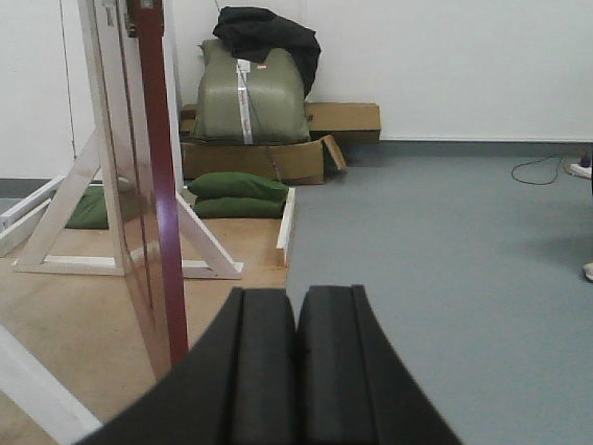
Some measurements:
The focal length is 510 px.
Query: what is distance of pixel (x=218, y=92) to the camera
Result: 268.3 centimetres
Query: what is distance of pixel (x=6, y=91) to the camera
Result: 274.9 centimetres
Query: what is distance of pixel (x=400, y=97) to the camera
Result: 315.7 centimetres
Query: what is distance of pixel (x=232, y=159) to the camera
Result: 278.3 centimetres
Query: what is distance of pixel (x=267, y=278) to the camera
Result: 191.0 centimetres
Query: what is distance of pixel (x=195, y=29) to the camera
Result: 307.0 centimetres
